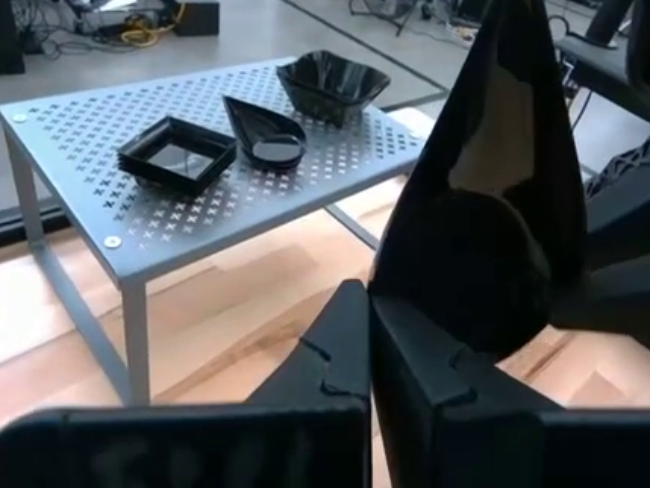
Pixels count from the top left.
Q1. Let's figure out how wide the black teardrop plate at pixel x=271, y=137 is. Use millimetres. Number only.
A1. 63

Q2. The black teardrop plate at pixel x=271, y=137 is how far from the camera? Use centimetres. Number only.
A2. 41.1

